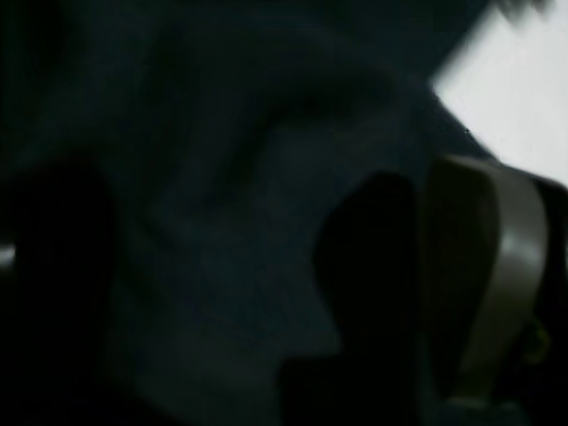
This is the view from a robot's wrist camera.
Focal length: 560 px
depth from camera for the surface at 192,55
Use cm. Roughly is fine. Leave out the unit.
16

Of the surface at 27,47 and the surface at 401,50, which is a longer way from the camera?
surface at 401,50

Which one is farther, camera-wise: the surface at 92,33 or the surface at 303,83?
surface at 303,83

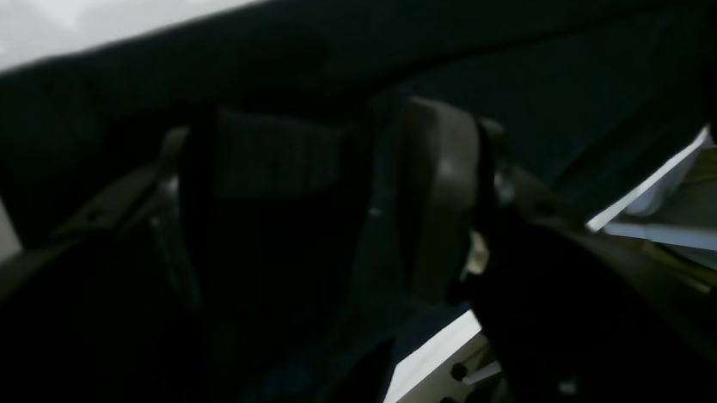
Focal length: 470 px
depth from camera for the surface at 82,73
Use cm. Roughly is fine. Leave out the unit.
11

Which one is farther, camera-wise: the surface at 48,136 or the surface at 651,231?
surface at 651,231

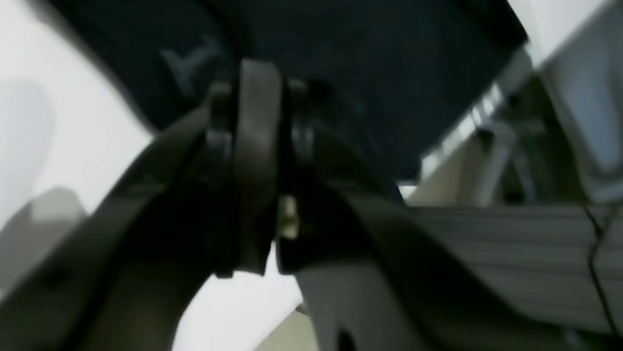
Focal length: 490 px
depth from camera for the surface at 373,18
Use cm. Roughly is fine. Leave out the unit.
38

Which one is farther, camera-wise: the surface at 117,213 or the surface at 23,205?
surface at 23,205

